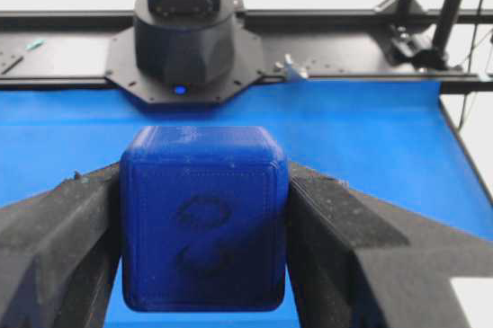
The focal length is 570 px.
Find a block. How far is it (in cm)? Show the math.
Pixel: (202, 217)
Opposite edges: (120, 219), (283, 219)
Span in pixels = 283 - 120 = 163 px
True span: about 3.9 cm
Depth = focal length * true span / span in pixels = 570 * 3.9 / 163 = 13.6 cm
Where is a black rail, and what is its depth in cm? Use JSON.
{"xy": [13, 65], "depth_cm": 75.2}
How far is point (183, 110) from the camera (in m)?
0.672
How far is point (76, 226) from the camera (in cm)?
11.0
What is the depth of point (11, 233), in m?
0.101
